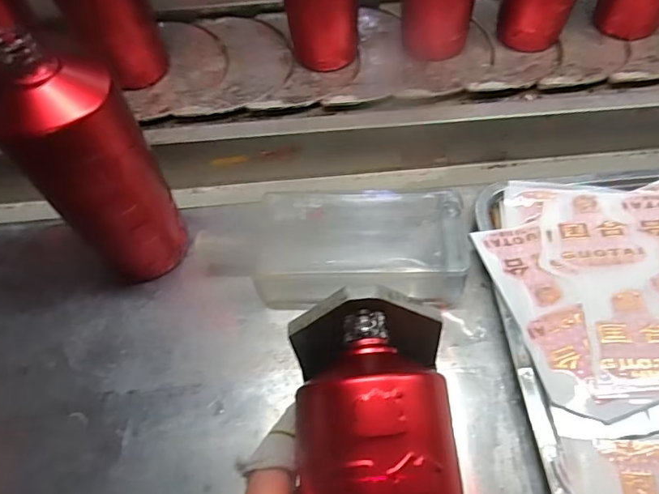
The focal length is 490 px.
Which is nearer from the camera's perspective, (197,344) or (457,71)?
(197,344)

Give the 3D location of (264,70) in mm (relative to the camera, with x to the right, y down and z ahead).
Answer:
(-74, -205, 573)

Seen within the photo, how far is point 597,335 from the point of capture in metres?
0.374

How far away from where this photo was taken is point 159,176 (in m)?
0.408

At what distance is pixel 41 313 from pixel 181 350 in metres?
0.139

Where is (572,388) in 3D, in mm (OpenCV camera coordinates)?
(182, 106, 353)

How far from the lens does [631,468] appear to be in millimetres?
317

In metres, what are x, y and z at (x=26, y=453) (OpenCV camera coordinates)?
(-0.222, 0.152, 0.376)

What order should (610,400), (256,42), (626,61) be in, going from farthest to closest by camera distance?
1. (256,42)
2. (626,61)
3. (610,400)

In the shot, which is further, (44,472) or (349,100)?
(349,100)

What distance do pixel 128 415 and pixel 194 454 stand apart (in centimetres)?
6.4

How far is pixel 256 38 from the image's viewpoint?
610 mm

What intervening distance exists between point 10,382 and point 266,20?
48.6cm

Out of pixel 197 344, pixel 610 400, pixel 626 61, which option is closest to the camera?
pixel 610 400

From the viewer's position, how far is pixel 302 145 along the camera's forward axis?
0.498 meters

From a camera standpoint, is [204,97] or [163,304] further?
[204,97]

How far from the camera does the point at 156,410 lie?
1.263 feet

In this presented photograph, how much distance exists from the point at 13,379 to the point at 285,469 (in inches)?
11.21

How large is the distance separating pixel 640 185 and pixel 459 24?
9.91 inches

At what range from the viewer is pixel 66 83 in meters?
0.323

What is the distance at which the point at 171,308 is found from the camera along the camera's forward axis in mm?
438

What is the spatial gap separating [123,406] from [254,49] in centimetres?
42.5

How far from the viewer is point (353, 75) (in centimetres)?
55.3
